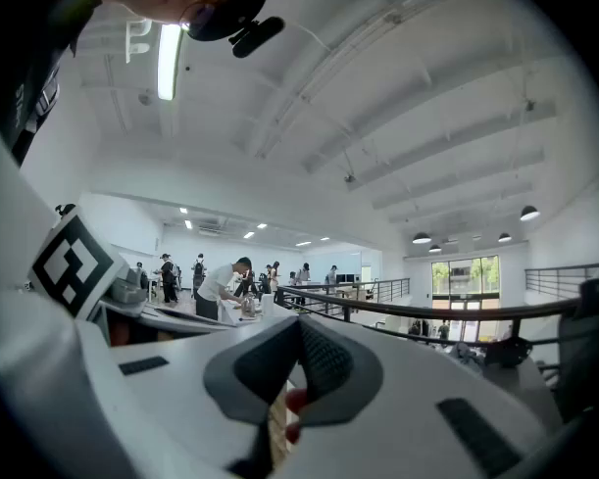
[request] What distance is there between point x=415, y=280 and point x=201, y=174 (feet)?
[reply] My estimate is 28.8 feet.
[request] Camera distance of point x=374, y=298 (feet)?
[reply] Depth: 15.0 feet.
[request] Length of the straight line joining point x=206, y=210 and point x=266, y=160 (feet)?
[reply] I get 4.9 feet.
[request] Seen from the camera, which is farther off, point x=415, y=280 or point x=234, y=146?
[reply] Looks like point x=415, y=280.
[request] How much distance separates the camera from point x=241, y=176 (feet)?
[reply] Maybe 7.8 feet.
